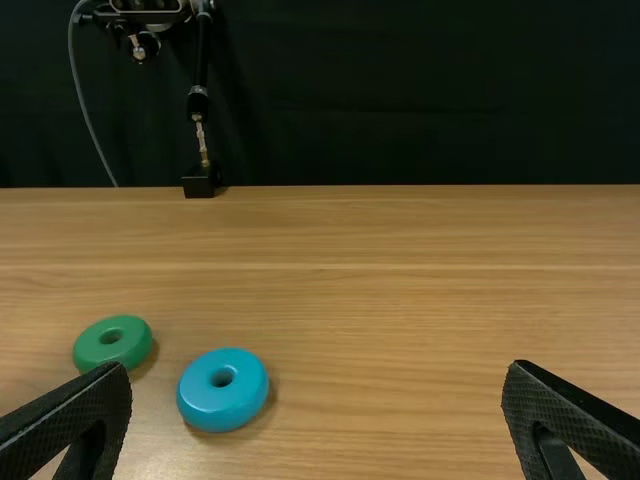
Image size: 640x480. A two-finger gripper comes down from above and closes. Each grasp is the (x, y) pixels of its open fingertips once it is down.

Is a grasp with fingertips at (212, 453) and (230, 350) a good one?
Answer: Yes

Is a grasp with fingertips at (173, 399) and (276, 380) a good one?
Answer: Yes

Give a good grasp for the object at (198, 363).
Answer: [[164, 415], [282, 377]]

